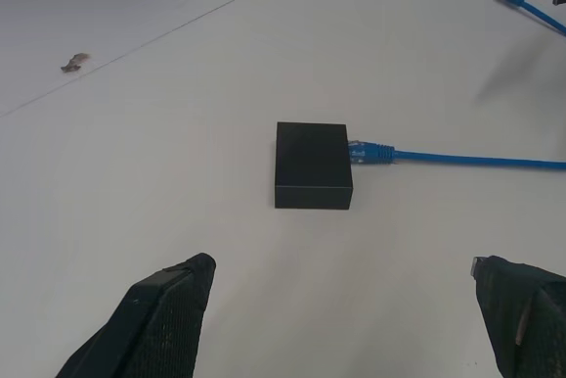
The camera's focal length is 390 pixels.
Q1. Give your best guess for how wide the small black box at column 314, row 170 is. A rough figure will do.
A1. 42 mm

